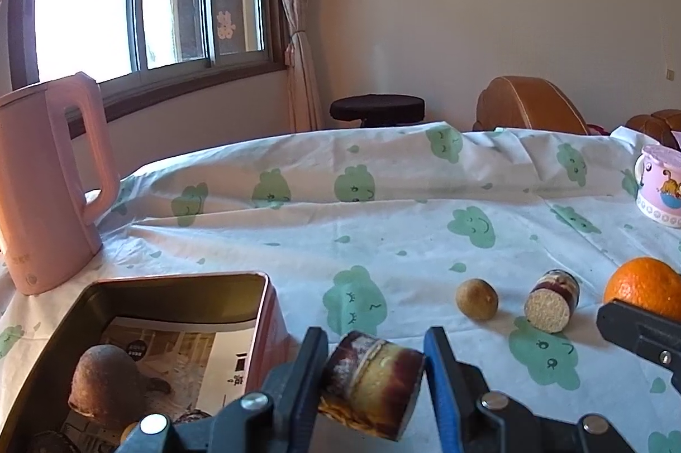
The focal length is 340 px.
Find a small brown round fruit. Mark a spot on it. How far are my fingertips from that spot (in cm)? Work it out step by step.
Where the fingertips would meet: pixel (374, 339), depth ≈ 13.1 cm
Small brown round fruit: pixel (476, 298), depth ≈ 20.9 cm
Forward = object depth − fingertip depth = 20.9 − 13.1 = 7.8 cm
Right of the fingertips ≈ 6.4 cm
Down from the fingertips ≈ -0.5 cm
Distance = √(forward² + right² + down²) = √(7.8² + 6.4² + (-0.5)²) = 10.1 cm
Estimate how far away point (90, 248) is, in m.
0.291
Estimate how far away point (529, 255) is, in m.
0.277
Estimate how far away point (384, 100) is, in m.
2.062
